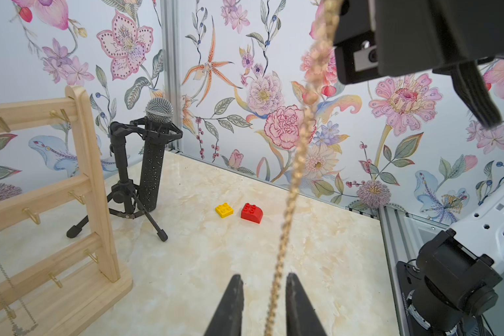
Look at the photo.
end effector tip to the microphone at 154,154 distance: 43 centimetres.
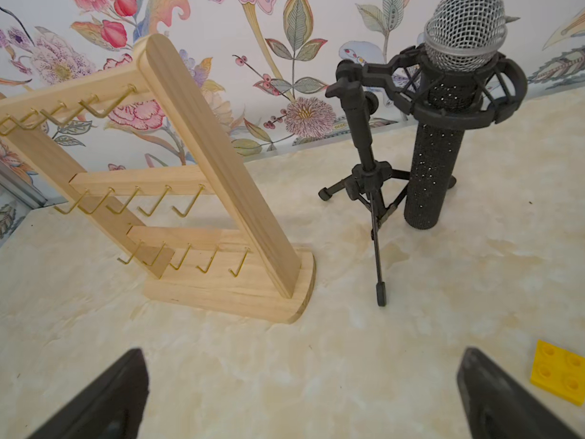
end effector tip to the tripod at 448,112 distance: 19 centimetres.
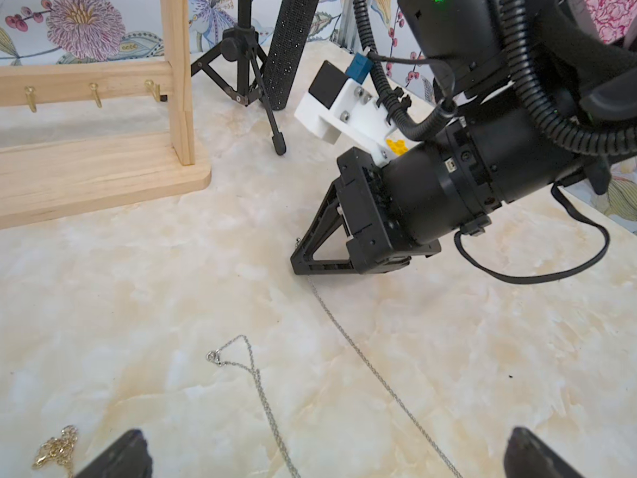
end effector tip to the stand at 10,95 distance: 31 centimetres.
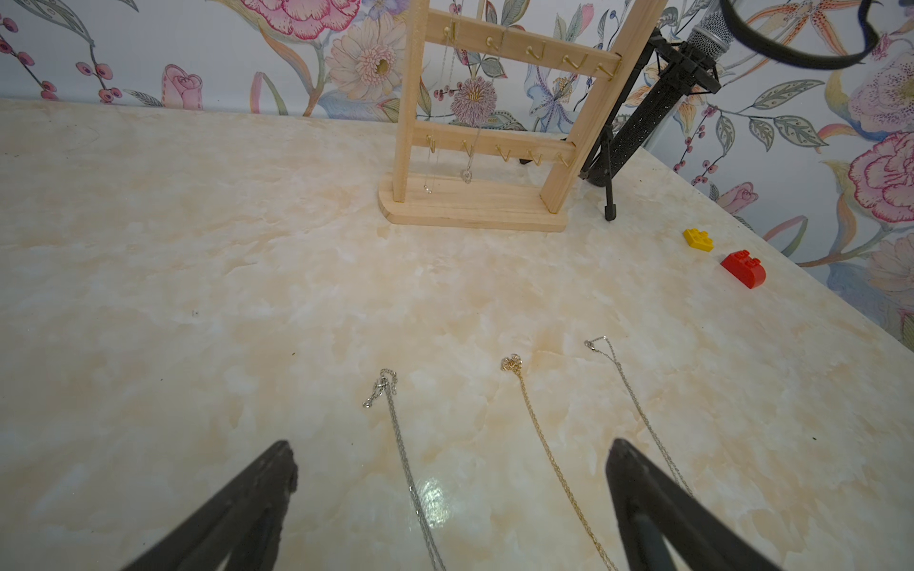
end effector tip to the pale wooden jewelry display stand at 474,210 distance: 33 centimetres.
